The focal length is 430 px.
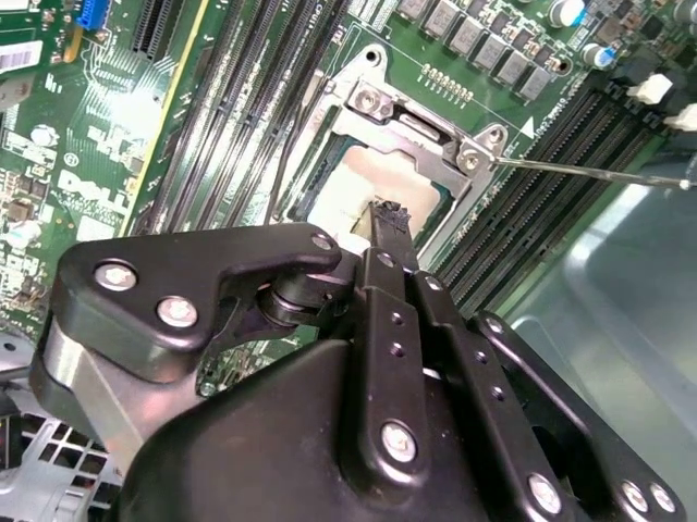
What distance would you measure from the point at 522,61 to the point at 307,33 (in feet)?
0.242

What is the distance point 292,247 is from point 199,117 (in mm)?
80

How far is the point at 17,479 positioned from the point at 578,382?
0.881ft

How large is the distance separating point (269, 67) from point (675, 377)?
0.552 feet

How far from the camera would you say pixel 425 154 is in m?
0.161

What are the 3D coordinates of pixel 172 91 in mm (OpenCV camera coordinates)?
(-50, -48, 123)

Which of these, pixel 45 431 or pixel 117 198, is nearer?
pixel 117 198

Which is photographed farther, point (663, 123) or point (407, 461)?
point (663, 123)

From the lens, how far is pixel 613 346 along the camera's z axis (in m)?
0.158

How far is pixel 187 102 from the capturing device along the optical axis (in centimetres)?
14.4

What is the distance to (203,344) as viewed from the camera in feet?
0.229

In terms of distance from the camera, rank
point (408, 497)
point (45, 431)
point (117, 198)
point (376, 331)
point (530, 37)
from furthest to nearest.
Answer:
point (45, 431), point (117, 198), point (530, 37), point (376, 331), point (408, 497)

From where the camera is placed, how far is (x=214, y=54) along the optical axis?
145 mm

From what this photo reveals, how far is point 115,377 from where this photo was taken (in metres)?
0.067

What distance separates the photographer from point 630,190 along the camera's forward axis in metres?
0.181

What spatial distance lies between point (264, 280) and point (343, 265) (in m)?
0.028

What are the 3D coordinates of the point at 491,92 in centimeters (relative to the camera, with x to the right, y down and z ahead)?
(5.3, -6.1, 15.8)

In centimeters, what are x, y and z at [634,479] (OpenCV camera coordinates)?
(5.6, 4.3, 8.4)

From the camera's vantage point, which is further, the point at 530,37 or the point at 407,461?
the point at 530,37

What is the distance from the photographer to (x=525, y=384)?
10.5cm

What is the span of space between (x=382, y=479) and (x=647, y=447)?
121mm

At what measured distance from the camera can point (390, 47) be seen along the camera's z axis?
5.86 inches

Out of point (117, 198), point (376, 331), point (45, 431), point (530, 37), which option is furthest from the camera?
point (45, 431)
